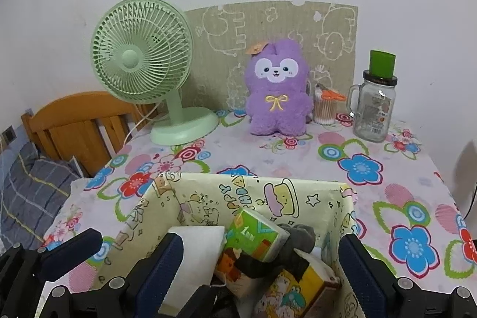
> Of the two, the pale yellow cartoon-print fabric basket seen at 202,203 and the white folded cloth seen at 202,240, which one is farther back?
the pale yellow cartoon-print fabric basket
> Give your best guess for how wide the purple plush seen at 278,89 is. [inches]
4.8 inches
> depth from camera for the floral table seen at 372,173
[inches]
14.0 inches
